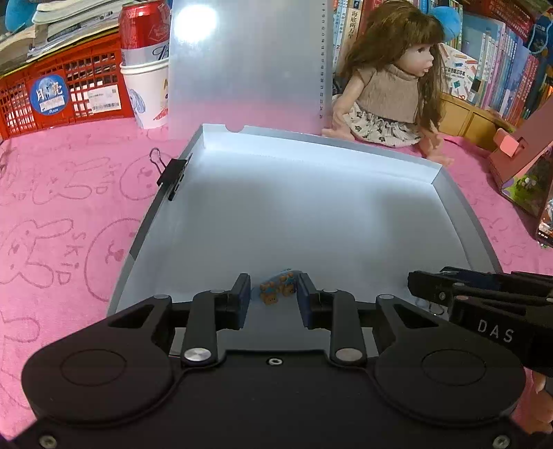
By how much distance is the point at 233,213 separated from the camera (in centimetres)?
21.8

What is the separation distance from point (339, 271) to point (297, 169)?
0.407 feet

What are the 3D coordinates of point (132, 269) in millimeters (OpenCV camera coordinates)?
(-90, 33, 143)

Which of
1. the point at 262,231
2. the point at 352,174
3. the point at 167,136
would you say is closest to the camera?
the point at 262,231

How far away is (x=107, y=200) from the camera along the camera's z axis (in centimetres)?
21.5

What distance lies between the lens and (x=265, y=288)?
165 mm

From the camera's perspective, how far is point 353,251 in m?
0.206

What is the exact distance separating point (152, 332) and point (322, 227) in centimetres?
17.4

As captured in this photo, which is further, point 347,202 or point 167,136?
point 167,136

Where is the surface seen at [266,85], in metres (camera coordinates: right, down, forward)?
(-0.012, -0.180, 0.322)

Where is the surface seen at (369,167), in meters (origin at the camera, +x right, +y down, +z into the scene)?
(0.111, -0.058, 0.282)

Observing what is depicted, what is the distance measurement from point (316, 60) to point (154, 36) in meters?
0.220

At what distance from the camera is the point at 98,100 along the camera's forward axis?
312 millimetres

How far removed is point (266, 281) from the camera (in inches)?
6.76

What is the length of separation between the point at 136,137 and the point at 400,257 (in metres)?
0.341

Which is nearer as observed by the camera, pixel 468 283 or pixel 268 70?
pixel 468 283

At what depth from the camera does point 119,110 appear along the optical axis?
332mm

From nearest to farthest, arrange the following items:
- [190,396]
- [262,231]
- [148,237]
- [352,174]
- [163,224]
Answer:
[190,396] < [148,237] < [163,224] < [262,231] < [352,174]

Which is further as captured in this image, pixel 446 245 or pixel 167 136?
pixel 167 136

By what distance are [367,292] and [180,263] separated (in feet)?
0.460

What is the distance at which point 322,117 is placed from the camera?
13.01 inches

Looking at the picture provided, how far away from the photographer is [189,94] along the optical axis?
0.293 meters

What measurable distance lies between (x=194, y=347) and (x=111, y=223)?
18.6 centimetres
